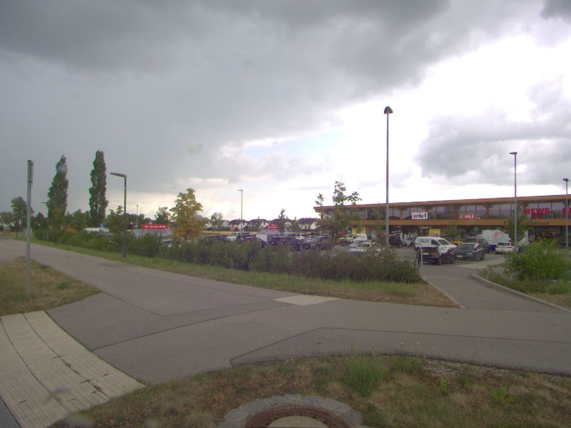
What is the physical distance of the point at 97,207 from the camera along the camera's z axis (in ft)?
236

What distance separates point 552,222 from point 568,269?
167 feet

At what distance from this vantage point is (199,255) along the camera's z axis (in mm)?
17250

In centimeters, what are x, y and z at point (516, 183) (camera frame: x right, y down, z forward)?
(1760, -221, 2706)

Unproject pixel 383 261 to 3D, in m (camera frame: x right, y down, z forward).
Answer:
(3.25, 1.51, 11.69)

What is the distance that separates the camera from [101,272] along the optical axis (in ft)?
37.3

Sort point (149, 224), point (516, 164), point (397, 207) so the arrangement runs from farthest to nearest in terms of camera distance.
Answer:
point (397, 207), point (149, 224), point (516, 164)

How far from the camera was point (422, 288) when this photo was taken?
28.6 ft

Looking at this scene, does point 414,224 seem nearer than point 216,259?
No

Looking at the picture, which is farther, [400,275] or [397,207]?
[397,207]

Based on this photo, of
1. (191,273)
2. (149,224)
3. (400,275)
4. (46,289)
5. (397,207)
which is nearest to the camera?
(46,289)

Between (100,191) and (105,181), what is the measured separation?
2.52 m

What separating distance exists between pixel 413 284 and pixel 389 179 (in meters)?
8.46

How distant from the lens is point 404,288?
8.67 metres

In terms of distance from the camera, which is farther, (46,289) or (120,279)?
(120,279)

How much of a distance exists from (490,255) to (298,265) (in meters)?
35.3

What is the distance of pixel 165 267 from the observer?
43.1 ft

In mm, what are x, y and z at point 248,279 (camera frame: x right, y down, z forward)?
(-1035, 1765, 9752)

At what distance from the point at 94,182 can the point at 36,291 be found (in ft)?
246

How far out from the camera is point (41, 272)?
35.1ft

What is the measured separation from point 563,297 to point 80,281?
1143 cm

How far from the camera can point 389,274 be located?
10.3 meters

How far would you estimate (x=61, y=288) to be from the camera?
7843 mm
